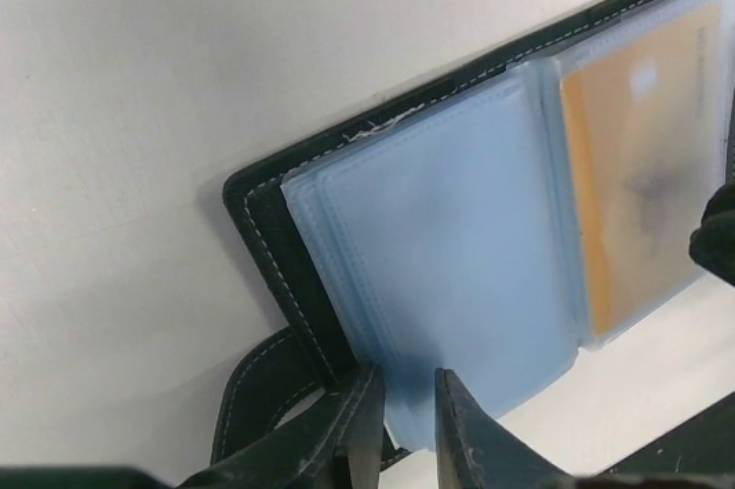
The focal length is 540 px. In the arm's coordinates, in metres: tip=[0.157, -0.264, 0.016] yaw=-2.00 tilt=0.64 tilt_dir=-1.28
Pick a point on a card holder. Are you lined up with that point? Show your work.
Card holder: pixel (393, 274)
Going straight down, the gripper lands at: (405, 373)
Gap right in the image ≈ -0.003 m
Gap up in the image ≈ 0.031 m
Image right, in the arm's axes = (cos(yaw), sin(yaw)) = (cos(-2.00), sin(-2.00)) = (-0.416, -0.909)
Image up, in the arm's axes = (-sin(yaw), cos(yaw)) = (0.909, -0.416)
Move = gap right × image right + gap up × image up = -0.003 × (-0.416, -0.909) + 0.031 × (0.909, -0.416) = (0.029, -0.010) m
Goal = tip + move = (0.157, -0.264) + (0.029, -0.010) = (0.186, -0.274) m
Length of the move = √(0.029² + (-0.010)²) = 0.031 m
Lined up (within 0.02 m)? 0.031 ≥ 0.02, so no
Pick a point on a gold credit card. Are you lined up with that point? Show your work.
Gold credit card: pixel (644, 113)
Going straight down, the gripper lands at: (405, 373)
Gap right in the image ≈ 0.074 m
Gap up in the image ≈ 0.065 m
Image right, in the arm's axes = (cos(yaw), sin(yaw)) = (cos(-2.00), sin(-2.00)) = (-0.416, -0.909)
Image up, in the arm's axes = (-sin(yaw), cos(yaw)) = (0.909, -0.416)
Move = gap right × image right + gap up × image up = 0.074 × (-0.416, -0.909) + 0.065 × (0.909, -0.416) = (0.028, -0.094) m
Goal = tip + move = (0.157, -0.264) + (0.028, -0.094) = (0.185, -0.358) m
Length of the move = √(0.028² + (-0.094)²) = 0.098 m
Lined up (within 0.02 m)? 0.098 ≥ 0.02, so no
